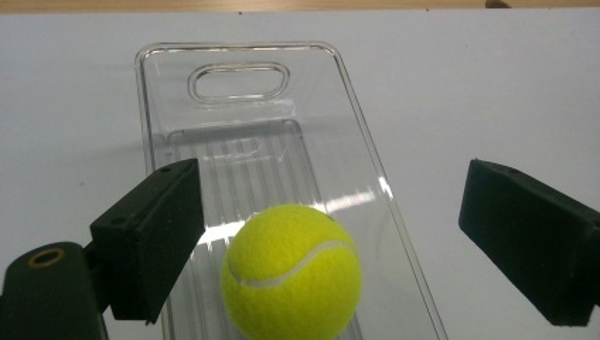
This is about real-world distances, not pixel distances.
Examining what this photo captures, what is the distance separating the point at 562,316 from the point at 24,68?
0.299 m

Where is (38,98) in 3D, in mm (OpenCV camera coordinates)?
(-172, -47, 200)

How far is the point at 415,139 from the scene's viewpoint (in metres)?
0.256

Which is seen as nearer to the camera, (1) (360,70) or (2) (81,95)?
(2) (81,95)

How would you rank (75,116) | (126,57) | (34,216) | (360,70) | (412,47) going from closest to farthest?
(34,216) → (75,116) → (126,57) → (360,70) → (412,47)

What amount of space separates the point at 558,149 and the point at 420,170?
0.524 feet

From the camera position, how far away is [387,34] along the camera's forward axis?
11.69 inches

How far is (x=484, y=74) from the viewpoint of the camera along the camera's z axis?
12.15 inches

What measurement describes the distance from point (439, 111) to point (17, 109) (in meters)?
0.316

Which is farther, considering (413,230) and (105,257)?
(413,230)

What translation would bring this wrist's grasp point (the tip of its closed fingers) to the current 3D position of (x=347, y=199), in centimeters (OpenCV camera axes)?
(2.4, 1.9, 10.9)

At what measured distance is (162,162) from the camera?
19.5 cm

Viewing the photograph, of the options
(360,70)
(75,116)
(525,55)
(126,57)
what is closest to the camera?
(75,116)

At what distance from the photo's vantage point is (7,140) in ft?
0.612

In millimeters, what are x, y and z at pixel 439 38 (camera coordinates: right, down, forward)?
(143, -135, 313)

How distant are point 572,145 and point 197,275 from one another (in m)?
0.359

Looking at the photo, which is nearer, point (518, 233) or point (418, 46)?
point (518, 233)

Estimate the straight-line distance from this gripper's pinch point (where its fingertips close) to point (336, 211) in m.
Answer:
0.108

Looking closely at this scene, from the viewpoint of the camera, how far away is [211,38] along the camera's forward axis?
0.249m

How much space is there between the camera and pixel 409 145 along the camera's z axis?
9.93 inches

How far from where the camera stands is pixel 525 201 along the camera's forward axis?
7.7 cm

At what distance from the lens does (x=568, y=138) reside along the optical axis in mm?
302

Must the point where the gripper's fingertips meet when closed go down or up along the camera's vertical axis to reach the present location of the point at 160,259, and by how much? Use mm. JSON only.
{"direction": "down", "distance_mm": 19}

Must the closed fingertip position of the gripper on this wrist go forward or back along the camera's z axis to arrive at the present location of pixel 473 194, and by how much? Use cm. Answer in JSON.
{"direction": "back", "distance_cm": 1.8}

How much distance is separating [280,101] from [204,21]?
97mm

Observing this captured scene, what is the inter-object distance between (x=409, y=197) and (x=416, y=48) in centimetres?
15.7

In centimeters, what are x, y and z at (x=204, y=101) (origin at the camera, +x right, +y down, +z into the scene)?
(-5.8, -4.2, 18.6)
